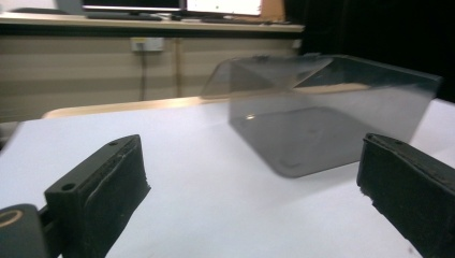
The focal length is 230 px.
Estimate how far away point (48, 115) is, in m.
0.40
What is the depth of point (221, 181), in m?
0.24
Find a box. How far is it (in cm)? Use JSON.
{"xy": [323, 119], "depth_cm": 22.0}
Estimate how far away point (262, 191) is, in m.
0.23
